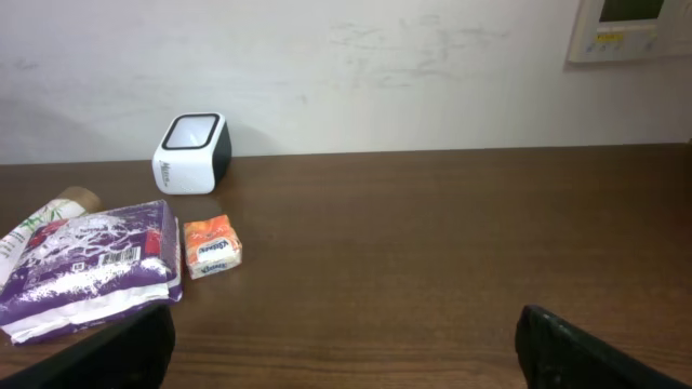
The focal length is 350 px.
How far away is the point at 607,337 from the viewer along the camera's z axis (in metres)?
0.279

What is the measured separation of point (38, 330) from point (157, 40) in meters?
0.450

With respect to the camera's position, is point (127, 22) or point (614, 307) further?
point (127, 22)

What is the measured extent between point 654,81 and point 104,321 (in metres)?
0.808

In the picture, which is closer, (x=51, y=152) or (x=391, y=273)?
(x=391, y=273)

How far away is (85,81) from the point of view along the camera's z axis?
1.944ft

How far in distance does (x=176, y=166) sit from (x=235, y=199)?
0.095 metres

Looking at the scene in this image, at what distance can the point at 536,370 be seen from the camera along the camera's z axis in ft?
0.279

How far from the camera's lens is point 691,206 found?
43.5 centimetres

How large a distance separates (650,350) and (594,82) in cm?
45.1

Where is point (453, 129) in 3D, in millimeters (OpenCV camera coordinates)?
(192, -112, 609)

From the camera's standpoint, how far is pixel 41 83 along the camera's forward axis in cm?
59.8

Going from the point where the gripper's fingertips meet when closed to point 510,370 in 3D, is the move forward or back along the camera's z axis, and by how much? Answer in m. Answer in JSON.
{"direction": "forward", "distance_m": 0.164}

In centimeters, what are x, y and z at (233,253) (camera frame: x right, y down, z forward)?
(-11.4, 6.2, 36.4)

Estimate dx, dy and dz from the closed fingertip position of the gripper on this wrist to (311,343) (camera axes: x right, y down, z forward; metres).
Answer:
(-0.025, 0.088, 0.193)

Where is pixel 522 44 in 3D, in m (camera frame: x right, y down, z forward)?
(0.278, -0.230, 0.538)

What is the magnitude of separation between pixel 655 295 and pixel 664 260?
0.063 metres

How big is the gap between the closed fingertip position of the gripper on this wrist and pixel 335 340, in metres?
0.212

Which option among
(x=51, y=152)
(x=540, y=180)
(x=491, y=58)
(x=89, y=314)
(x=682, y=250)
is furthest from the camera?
(x=51, y=152)

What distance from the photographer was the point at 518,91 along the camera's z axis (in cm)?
57.4

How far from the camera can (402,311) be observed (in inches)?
12.27

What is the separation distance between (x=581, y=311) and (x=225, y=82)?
1.874ft

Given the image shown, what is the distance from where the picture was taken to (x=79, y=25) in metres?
0.550

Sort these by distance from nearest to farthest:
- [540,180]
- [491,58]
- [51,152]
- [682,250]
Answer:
[682,250] < [540,180] < [491,58] < [51,152]

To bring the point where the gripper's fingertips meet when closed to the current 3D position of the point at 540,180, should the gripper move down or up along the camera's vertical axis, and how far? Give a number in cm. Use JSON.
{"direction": "up", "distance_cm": 5.3}

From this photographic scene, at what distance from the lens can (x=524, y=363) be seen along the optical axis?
91mm
